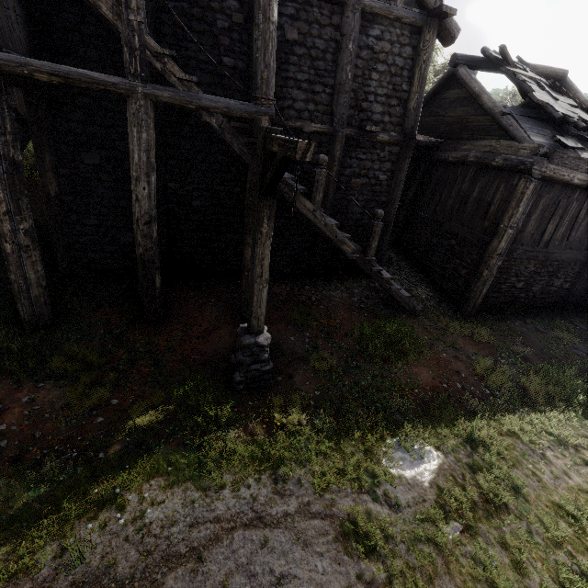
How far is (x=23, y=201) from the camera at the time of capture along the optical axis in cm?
567

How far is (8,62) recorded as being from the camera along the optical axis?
15.5 ft

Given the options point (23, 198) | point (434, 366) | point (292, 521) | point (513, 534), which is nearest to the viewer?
point (292, 521)

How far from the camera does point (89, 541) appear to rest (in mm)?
3445

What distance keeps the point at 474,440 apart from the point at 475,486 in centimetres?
101

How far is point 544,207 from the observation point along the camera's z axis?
945cm

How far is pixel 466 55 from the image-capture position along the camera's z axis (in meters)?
11.0

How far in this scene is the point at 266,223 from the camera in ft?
15.6

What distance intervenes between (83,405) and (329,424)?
4426 millimetres

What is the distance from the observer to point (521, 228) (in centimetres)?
959

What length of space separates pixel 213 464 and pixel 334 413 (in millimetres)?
2494

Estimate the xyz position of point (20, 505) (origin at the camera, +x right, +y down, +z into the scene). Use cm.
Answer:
(-347, 269, 373)

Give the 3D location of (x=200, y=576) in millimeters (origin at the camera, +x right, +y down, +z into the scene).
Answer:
(-1074, 3253, 3385)

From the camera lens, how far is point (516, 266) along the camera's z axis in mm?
10289

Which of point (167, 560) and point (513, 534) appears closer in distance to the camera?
point (167, 560)

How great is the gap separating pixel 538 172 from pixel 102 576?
12746mm

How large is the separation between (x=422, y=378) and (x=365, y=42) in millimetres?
8977

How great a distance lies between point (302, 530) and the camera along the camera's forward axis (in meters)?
3.94

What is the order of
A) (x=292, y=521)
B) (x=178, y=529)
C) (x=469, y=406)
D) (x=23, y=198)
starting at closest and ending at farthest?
(x=178, y=529), (x=292, y=521), (x=23, y=198), (x=469, y=406)

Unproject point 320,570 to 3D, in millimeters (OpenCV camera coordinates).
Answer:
(323, 3400, 3621)

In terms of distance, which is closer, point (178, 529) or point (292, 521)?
point (178, 529)

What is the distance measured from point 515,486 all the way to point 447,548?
78.6 inches

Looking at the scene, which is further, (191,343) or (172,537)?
(191,343)
